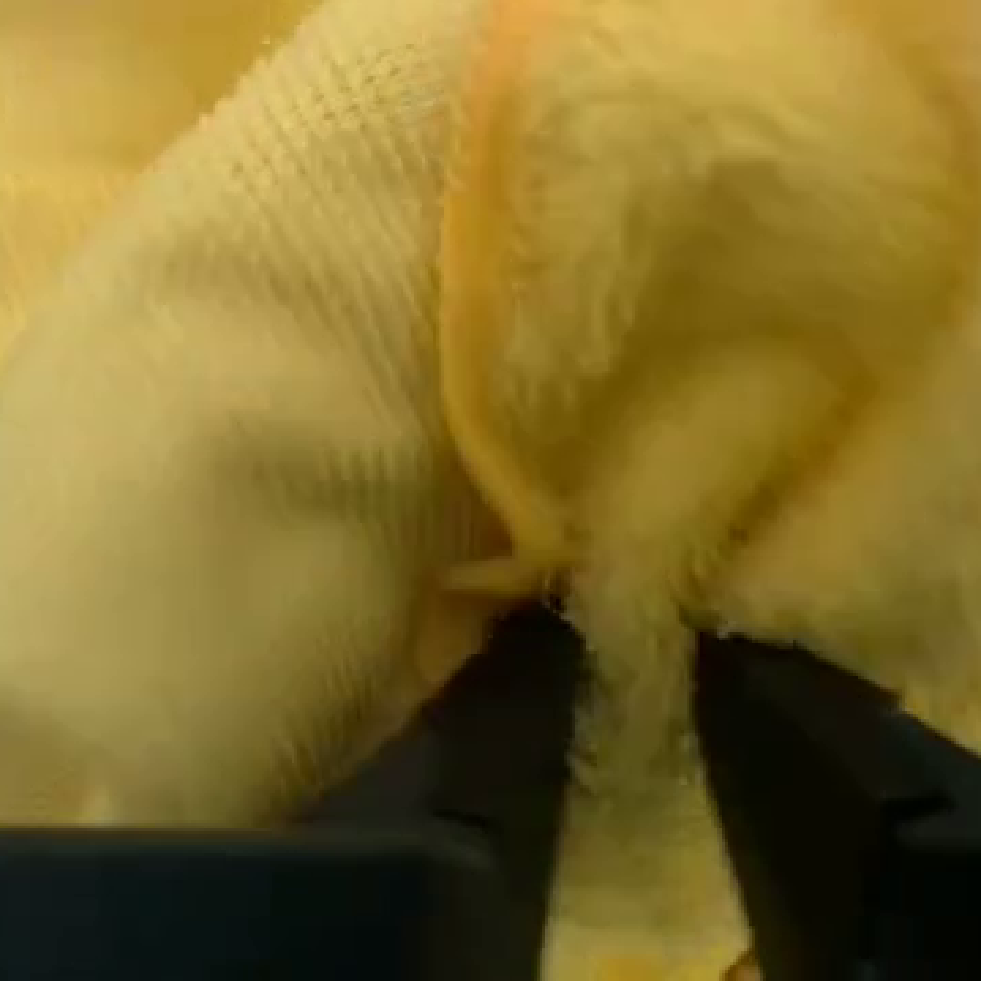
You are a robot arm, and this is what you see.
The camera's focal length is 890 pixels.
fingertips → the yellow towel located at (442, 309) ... 0.05 m.
